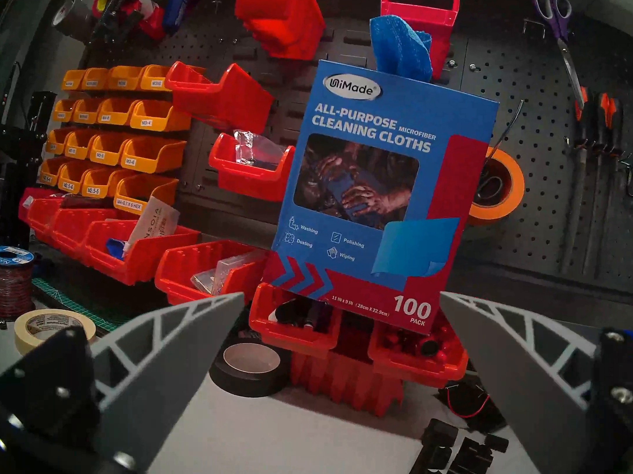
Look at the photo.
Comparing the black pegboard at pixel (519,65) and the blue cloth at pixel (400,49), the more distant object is the black pegboard.
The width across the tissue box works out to 17.7cm.
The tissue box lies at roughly 26.7cm from the camera.
